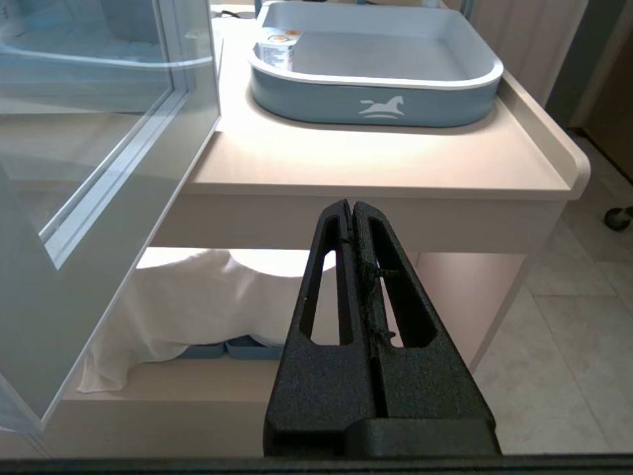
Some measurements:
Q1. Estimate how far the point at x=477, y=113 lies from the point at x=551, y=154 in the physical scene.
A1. 11.0 cm

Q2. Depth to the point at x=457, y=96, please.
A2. 51.3 cm

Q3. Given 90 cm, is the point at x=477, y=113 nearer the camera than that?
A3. yes

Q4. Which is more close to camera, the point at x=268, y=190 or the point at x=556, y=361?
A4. the point at x=268, y=190

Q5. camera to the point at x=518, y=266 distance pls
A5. 54.6 cm

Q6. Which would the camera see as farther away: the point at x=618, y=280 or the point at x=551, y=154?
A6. the point at x=618, y=280

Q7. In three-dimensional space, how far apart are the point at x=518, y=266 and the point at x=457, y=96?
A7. 22.7 cm

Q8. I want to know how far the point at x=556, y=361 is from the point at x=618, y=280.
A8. 49.1 cm

